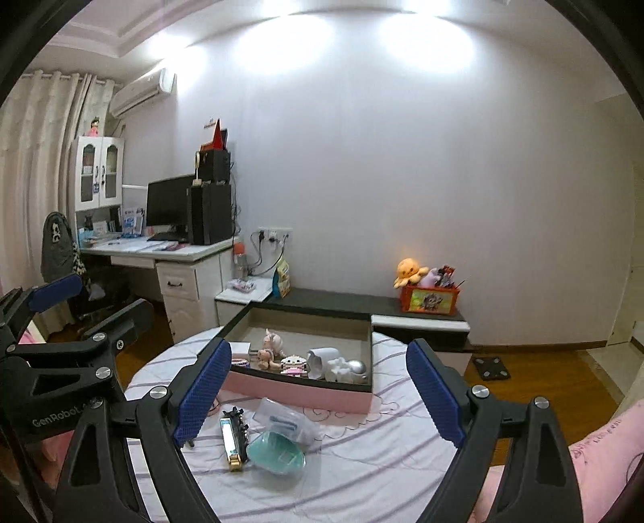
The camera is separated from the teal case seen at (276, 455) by 0.22 m.
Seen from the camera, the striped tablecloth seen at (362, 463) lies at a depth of 0.24 m.
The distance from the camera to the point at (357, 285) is 1.57 m.
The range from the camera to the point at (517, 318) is 1.39 m.
